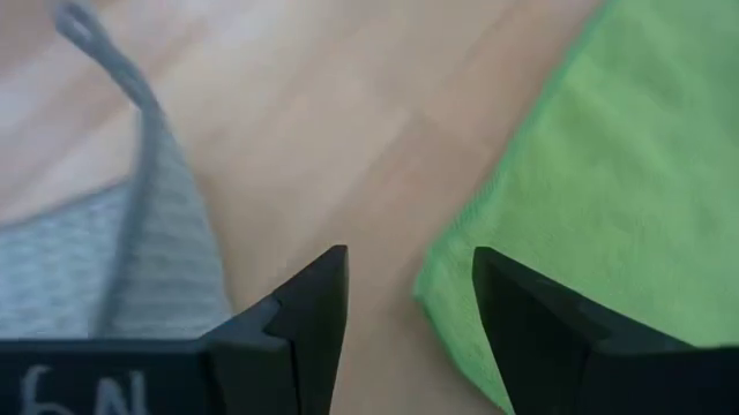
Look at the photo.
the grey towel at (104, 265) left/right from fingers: 10 cm to the left
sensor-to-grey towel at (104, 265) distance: 13 cm
